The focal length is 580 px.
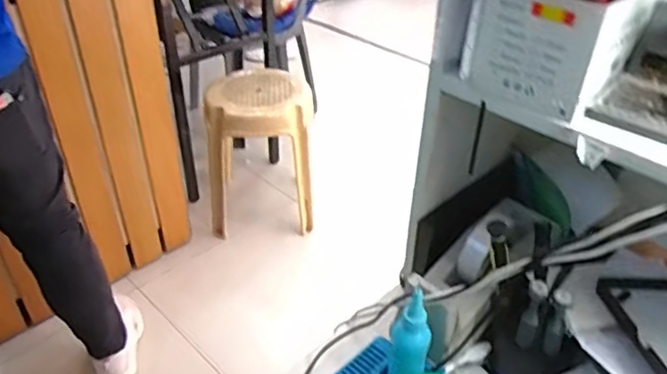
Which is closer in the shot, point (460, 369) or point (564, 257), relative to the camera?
point (564, 257)

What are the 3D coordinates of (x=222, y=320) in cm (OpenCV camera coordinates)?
(-38.6, 46.4, 202.1)

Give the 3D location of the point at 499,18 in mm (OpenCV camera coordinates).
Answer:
(131, -133, 456)

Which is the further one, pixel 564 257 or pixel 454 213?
pixel 454 213

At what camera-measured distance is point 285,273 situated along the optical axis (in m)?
2.098

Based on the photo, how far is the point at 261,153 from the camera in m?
2.242

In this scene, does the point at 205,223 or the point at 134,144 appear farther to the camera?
the point at 205,223

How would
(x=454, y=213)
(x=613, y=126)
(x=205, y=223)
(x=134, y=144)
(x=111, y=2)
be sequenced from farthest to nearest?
1. (x=205, y=223)
2. (x=134, y=144)
3. (x=111, y=2)
4. (x=454, y=213)
5. (x=613, y=126)

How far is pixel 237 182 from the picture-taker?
2149 millimetres

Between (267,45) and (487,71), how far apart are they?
1.465 metres

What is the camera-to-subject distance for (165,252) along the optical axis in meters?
1.824

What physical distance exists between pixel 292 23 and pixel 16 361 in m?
1.421

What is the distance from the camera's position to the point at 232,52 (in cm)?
196.8

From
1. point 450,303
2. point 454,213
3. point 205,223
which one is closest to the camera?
point 450,303

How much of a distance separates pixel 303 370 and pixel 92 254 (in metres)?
0.850

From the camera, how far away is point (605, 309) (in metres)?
0.551

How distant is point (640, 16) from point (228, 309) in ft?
5.720

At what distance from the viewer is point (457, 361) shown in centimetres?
57.3

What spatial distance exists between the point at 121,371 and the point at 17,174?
1.930ft

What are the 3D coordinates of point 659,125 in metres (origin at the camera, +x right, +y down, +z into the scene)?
(0.246, -0.047, 0.438)

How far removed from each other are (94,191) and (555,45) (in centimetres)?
146.4

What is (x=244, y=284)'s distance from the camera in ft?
6.505

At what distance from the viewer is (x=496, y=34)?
0.464 m
